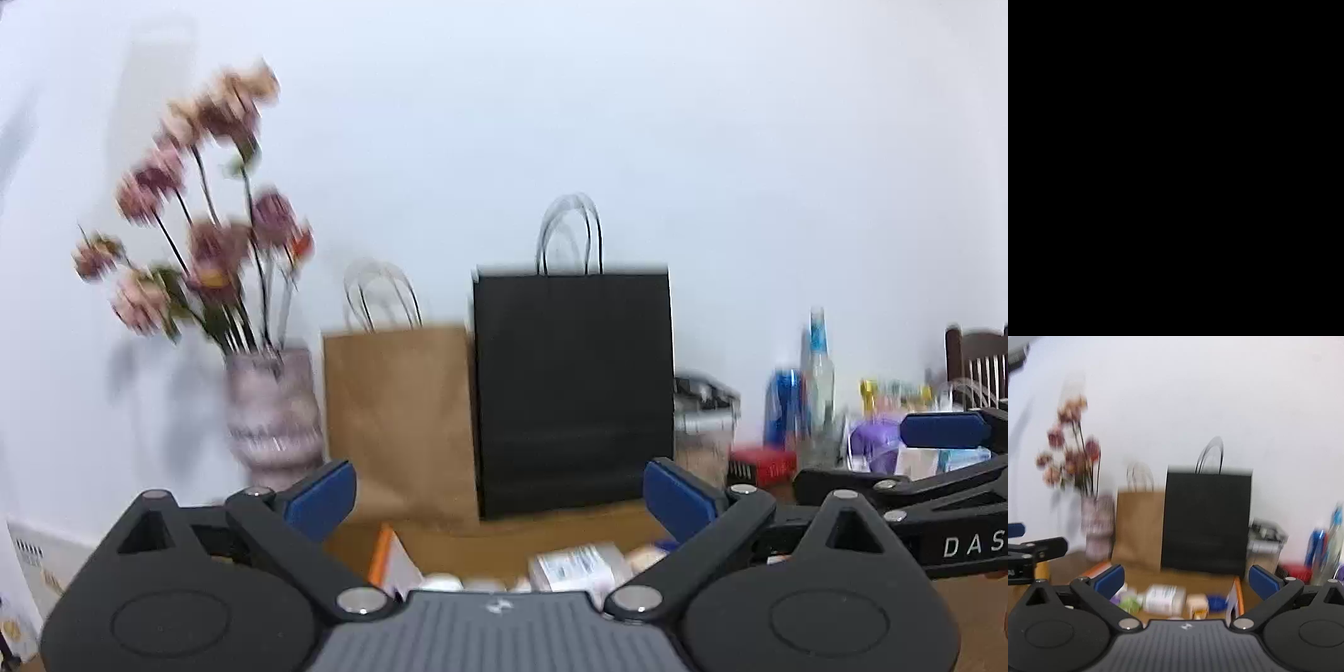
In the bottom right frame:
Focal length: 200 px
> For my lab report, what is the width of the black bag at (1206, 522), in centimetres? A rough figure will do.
25 centimetres
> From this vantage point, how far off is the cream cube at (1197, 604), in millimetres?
382 millimetres
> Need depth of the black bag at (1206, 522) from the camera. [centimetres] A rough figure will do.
56 centimetres
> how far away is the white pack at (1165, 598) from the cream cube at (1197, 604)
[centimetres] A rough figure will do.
7 centimetres
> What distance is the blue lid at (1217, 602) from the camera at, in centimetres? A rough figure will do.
41 centimetres
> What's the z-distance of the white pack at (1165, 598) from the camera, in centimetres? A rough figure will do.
38 centimetres
